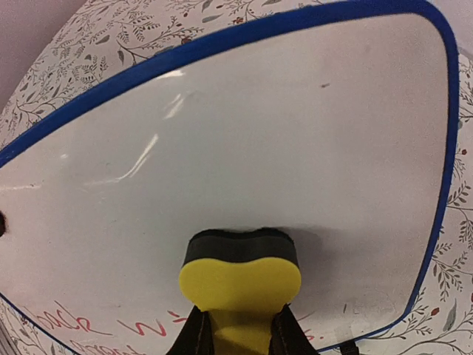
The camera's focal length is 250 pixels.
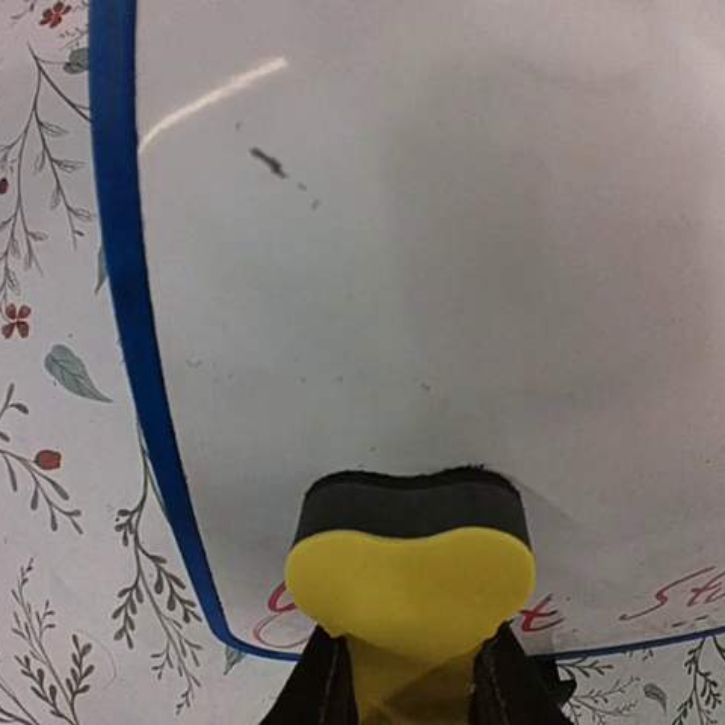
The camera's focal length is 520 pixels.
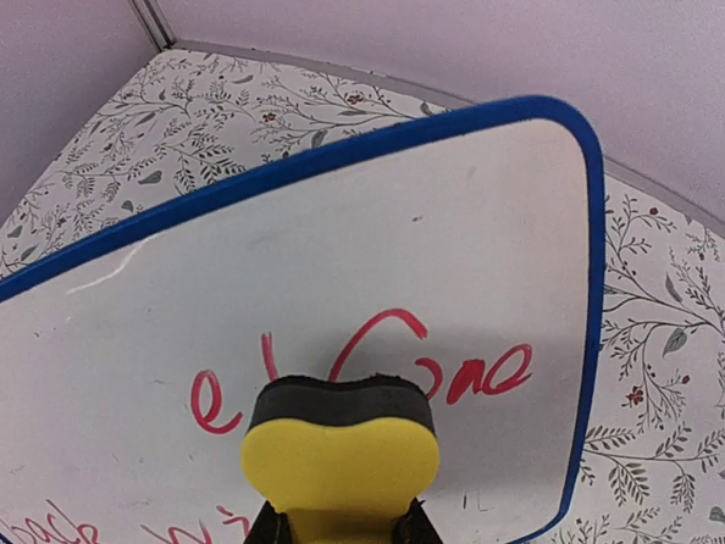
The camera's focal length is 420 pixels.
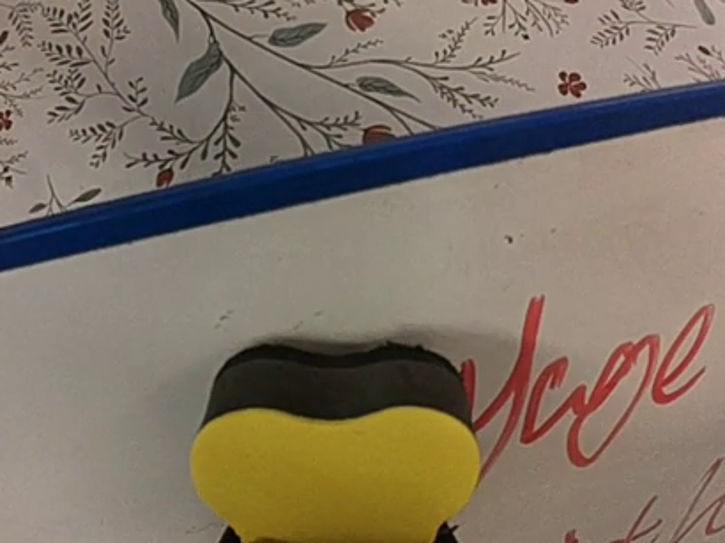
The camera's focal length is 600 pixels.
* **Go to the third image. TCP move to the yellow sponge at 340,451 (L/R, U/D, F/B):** 0.1 centimeters to the left, then 3.0 centimeters up, then 1.0 centimeters back
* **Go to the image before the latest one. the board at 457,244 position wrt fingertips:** 2.6 centimeters to the right, then 5.7 centimeters up, then 2.6 centimeters forward
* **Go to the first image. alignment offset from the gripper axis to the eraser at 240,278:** 0.1 centimeters to the left, then 2.9 centimeters up
